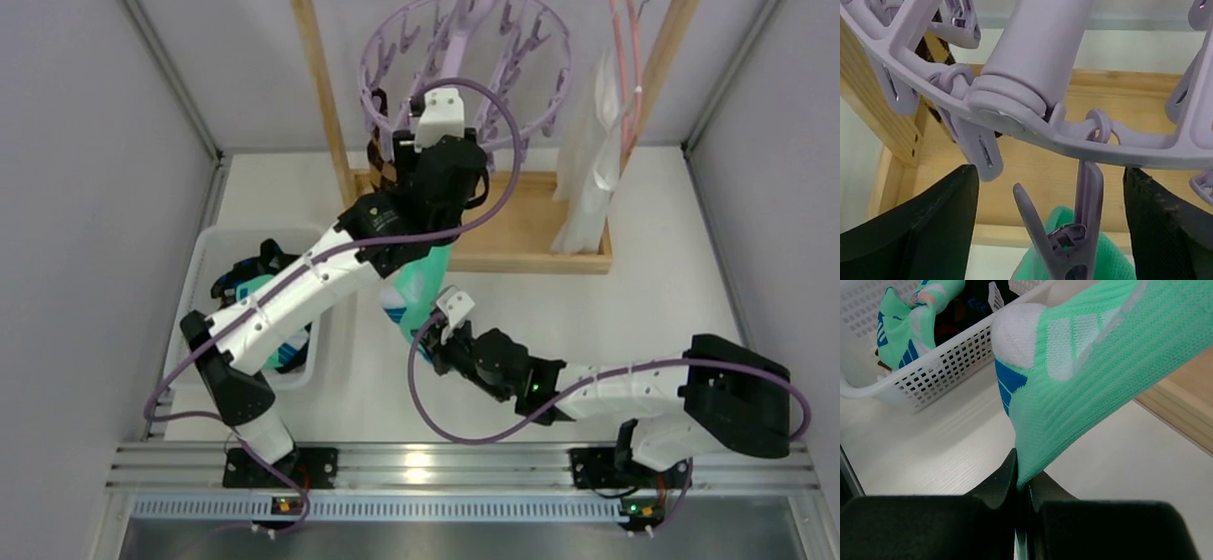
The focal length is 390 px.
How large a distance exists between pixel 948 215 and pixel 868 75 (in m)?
0.310

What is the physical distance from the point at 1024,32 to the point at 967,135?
43mm

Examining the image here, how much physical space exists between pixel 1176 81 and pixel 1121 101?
8.0cm

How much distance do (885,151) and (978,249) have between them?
0.558 ft

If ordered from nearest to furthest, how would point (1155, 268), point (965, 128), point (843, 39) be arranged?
1. point (1155, 268)
2. point (965, 128)
3. point (843, 39)

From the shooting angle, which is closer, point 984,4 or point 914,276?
point 914,276

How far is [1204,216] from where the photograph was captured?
0.093 metres

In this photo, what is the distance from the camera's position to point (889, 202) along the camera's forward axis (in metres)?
0.500

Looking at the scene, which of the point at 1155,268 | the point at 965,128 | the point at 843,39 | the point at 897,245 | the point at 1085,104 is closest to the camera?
the point at 897,245

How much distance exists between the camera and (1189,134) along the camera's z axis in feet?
0.388

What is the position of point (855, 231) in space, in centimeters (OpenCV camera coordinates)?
(-3.8, 2.0, 9.0)

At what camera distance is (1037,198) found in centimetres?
51.6

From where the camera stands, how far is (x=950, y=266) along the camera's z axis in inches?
4.44

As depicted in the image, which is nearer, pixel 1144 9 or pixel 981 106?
pixel 981 106

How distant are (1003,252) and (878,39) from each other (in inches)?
15.57

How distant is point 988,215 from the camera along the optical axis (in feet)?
1.673

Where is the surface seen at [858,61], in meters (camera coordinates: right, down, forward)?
(-0.152, -0.072, 0.358)

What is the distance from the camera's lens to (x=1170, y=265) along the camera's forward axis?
0.287 feet

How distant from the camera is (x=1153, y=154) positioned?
0.118 metres

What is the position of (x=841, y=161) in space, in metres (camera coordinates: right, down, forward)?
(-0.256, 0.030, 0.556)

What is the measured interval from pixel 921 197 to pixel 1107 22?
1.949 ft

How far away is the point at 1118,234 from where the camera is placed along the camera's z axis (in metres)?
0.450
